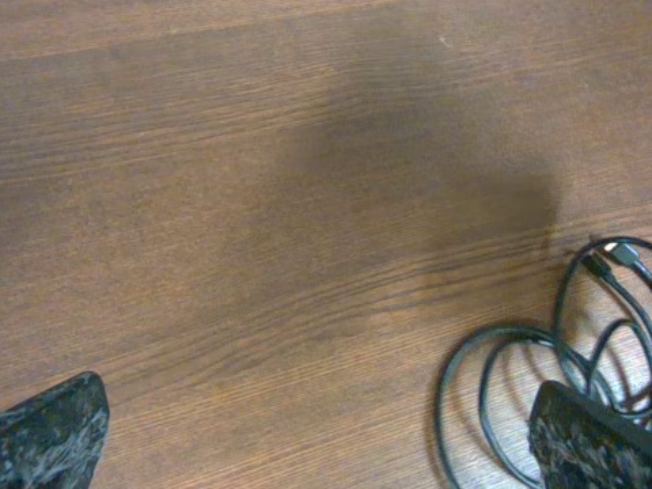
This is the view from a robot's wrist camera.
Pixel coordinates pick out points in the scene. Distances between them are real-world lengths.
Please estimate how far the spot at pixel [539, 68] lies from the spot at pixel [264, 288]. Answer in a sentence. The distance is about 12.9in.
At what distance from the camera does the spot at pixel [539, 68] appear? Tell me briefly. Roughly 16.1in.
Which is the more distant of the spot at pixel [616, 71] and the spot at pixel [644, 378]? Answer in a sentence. That's the spot at pixel [616, 71].
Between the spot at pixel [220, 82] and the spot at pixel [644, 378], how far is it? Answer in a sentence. I get 16.2in.
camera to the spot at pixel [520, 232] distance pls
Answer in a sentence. It's roughly 14.2in from the lens.
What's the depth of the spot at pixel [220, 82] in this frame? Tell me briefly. 14.2in from the camera.
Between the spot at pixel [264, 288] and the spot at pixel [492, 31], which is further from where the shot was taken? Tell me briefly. The spot at pixel [492, 31], I'd say.
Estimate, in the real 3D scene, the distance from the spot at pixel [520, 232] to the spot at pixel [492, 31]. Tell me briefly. About 7.8in.
